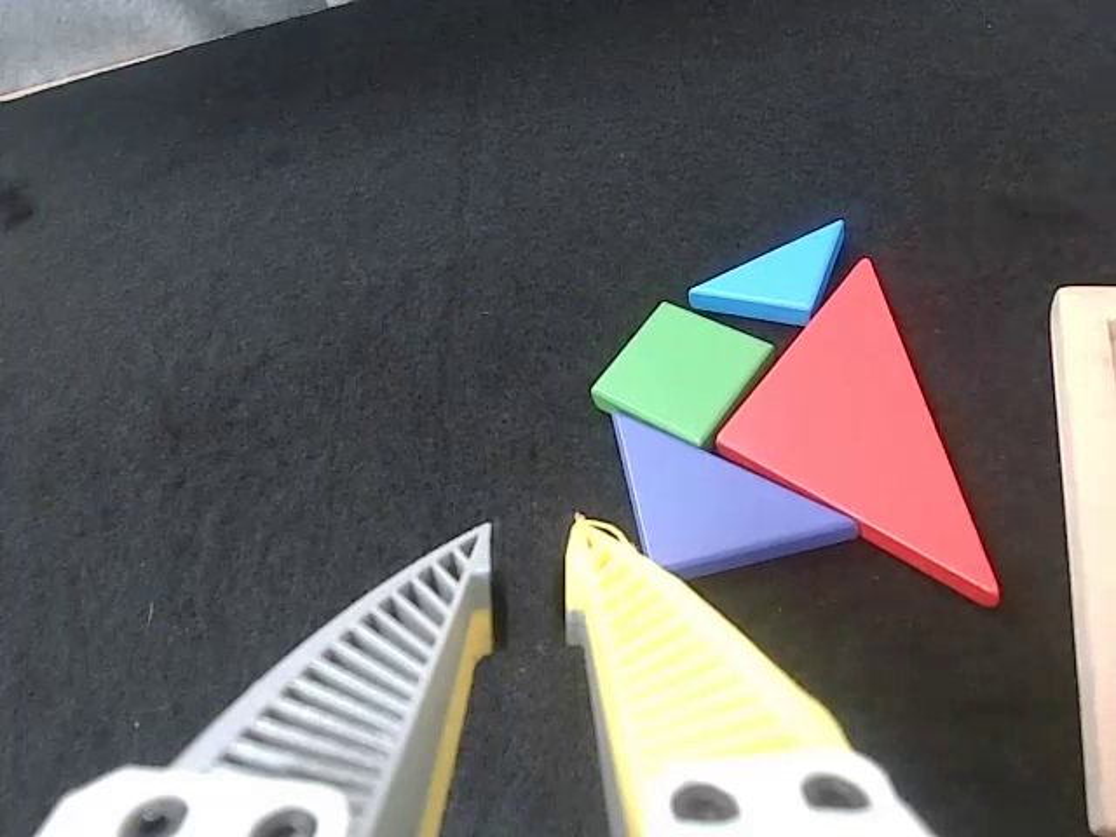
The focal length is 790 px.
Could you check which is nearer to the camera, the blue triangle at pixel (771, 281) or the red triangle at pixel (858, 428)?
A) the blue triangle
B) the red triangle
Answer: B
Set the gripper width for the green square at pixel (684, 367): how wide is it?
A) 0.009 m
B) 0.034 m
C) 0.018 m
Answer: B
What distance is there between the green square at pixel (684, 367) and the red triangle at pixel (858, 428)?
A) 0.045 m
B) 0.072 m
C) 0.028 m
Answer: A
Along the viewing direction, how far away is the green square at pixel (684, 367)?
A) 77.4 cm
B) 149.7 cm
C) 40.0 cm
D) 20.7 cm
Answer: D
